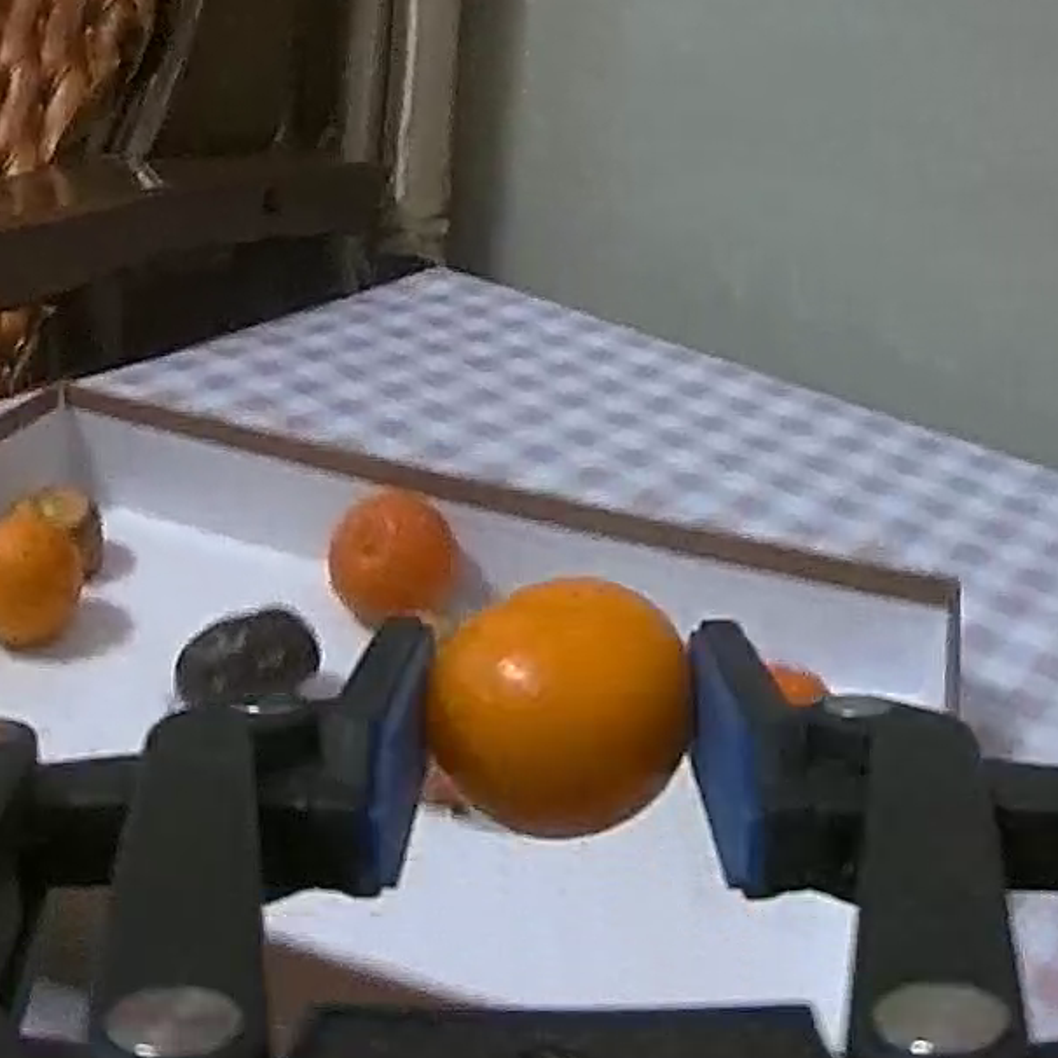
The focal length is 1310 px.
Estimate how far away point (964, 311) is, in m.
0.641
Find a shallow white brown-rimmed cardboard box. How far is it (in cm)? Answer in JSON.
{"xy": [220, 515], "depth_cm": 45.0}
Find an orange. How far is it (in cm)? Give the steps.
Location: (559, 697)
Edges: (558, 580), (558, 837)
Size in pixels = 837 - 580 = 257 px
True size ≈ 2.6 cm
Depth = focal length · true size / size in pixels = 1310 · 2.6 / 257 = 13.3 cm
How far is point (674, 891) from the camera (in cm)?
30.7
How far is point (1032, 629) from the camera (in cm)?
44.4
